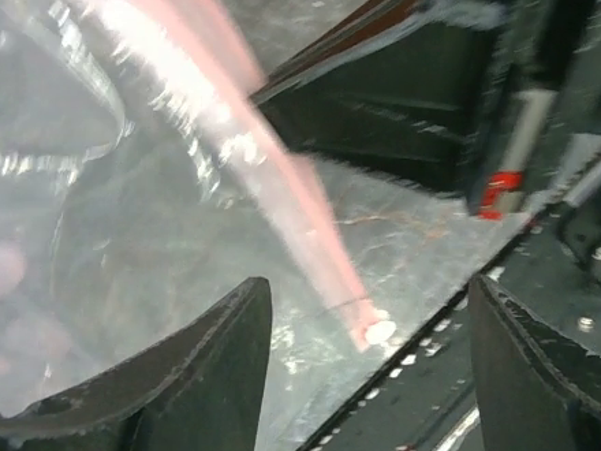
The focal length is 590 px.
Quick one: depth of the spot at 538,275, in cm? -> 41.5 cm.
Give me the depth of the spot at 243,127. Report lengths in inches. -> 7.6 in.
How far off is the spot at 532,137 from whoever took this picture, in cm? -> 16.4 cm.
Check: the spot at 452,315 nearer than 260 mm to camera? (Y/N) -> N.
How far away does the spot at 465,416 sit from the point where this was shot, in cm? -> 39.3 cm.
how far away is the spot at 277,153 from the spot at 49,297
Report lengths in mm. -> 228 mm.
